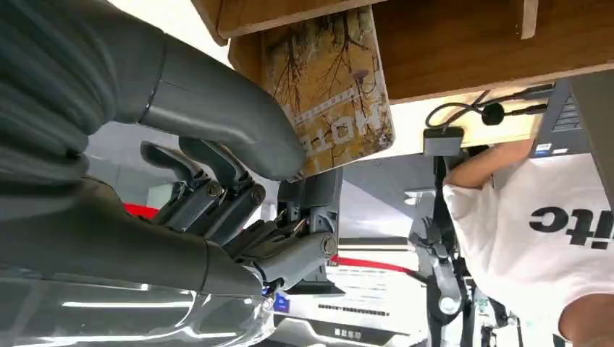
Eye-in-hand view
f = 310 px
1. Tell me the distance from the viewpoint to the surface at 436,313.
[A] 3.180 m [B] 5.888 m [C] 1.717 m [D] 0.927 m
C
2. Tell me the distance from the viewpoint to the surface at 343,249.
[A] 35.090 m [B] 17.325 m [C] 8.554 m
C
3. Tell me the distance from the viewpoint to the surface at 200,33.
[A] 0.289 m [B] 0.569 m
A
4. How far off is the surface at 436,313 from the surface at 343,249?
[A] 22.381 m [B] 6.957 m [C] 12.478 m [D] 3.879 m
B
